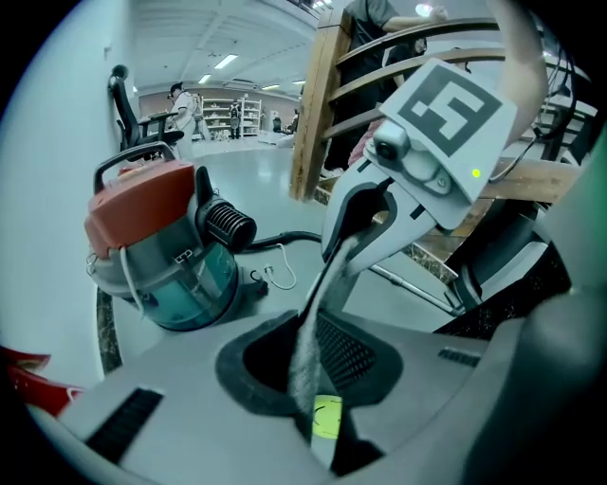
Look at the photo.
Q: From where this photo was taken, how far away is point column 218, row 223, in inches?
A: 6.4 in.
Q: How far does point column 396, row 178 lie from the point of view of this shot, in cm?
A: 10.2 cm.
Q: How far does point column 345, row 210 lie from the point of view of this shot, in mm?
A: 138 mm.
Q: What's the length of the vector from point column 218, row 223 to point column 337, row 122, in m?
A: 0.952 m.
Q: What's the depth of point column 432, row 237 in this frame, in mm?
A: 634 mm.
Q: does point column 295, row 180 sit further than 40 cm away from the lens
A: Yes.
